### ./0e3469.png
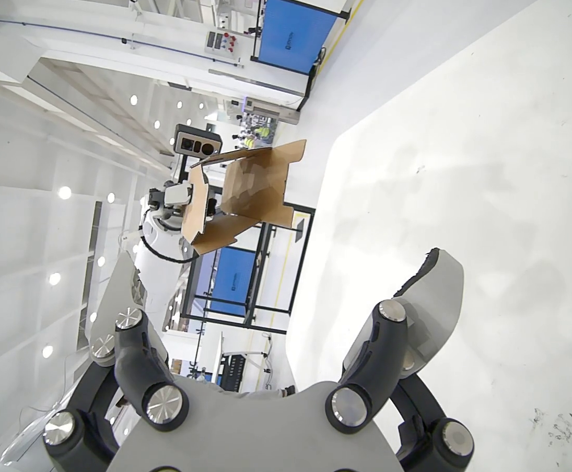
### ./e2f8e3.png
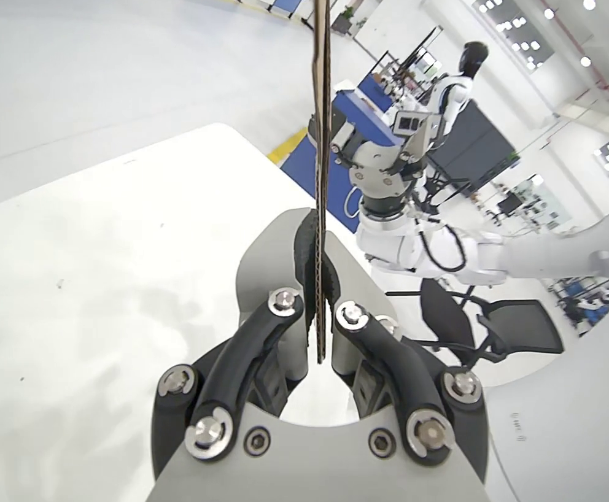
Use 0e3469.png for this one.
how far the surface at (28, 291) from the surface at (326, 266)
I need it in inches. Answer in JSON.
{"value_in": 183.3}
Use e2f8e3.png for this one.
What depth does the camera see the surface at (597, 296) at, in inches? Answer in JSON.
{"value_in": 190.4}
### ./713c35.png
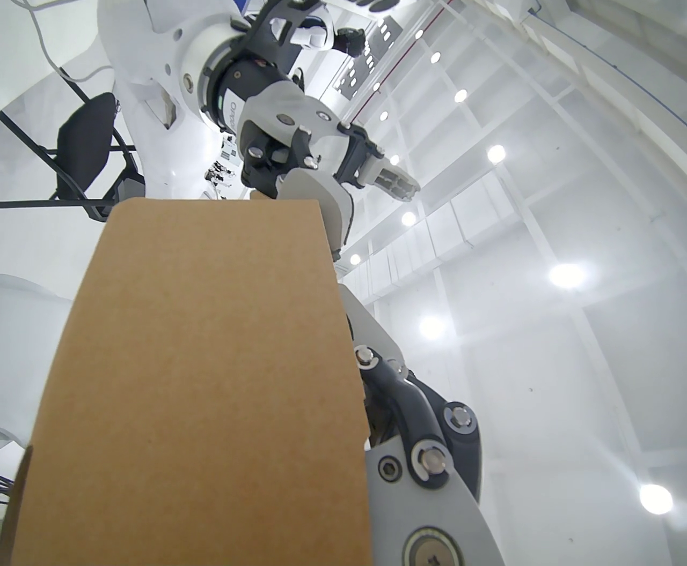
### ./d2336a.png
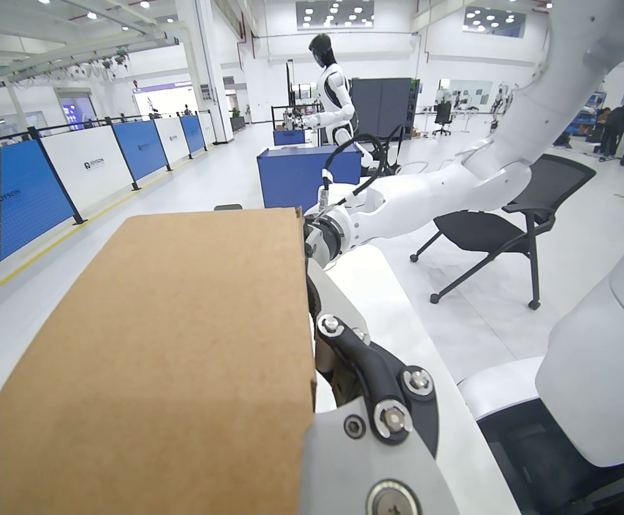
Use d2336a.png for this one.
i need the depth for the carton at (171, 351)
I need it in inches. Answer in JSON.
{"value_in": 2.5}
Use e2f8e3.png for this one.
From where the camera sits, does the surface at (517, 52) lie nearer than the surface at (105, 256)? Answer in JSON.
{"value": false}
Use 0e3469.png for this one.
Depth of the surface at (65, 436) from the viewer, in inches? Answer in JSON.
{"value_in": 2.2}
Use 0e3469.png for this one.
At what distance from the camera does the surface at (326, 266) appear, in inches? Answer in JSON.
{"value_in": 22.0}
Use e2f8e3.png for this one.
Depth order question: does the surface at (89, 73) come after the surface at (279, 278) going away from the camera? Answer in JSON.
{"value": true}
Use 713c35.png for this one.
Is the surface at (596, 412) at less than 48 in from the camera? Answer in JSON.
{"value": false}
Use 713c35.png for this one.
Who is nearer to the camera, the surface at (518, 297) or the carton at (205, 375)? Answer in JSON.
{"value": "carton at (205, 375)"}
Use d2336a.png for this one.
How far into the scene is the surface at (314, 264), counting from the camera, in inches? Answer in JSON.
{"value_in": 4.5}
